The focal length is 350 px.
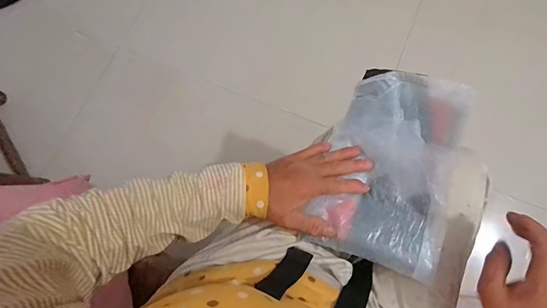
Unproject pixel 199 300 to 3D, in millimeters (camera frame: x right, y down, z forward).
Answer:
(-58, 117, 292)

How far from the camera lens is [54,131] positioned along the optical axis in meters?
1.202

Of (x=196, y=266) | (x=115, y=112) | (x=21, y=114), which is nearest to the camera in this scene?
(x=196, y=266)

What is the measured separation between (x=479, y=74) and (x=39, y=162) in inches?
62.88

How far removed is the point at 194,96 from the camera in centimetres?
140.4

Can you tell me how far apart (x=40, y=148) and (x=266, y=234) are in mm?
1065

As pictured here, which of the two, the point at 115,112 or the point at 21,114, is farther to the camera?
the point at 115,112

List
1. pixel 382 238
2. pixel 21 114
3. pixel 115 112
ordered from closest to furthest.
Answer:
pixel 382 238, pixel 21 114, pixel 115 112

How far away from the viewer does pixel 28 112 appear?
112.1cm

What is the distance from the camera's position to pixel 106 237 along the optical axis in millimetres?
356

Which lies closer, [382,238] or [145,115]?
[382,238]

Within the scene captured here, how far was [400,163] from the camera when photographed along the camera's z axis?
1.394 ft

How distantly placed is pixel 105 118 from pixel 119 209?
1.012 m

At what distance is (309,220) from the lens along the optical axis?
0.413 meters

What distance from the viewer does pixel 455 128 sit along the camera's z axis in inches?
15.90

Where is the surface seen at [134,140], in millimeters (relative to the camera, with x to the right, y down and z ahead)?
(-492, -50, 1301)

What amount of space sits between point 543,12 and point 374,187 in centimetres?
121.8

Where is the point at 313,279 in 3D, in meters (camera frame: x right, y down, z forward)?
(0.048, 0.144, 0.407)

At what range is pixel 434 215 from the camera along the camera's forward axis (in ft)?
1.303

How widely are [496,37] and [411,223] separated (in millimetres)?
1231

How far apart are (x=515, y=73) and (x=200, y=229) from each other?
4.538 ft

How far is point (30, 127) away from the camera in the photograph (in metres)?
1.145

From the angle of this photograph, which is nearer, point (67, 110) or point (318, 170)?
point (318, 170)
